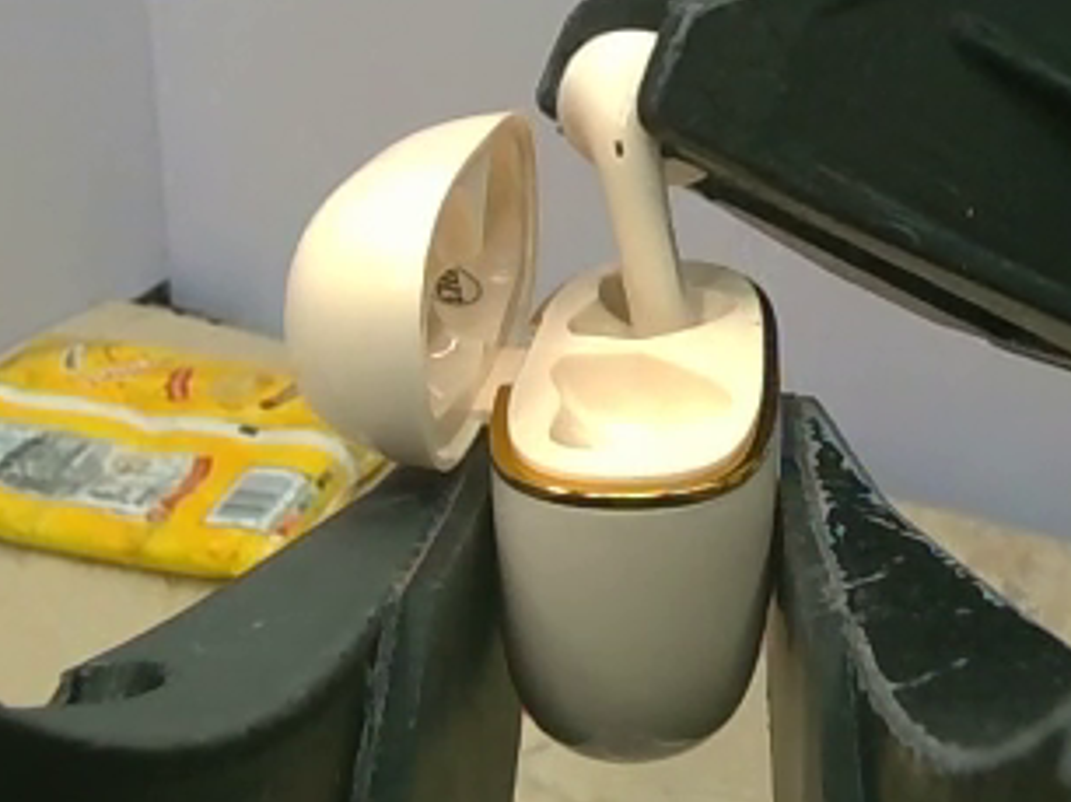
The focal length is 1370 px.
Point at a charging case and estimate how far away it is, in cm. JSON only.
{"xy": [638, 446], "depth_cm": 10.7}
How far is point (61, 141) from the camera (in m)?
0.817
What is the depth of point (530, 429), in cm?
10.9
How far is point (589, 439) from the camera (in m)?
0.108
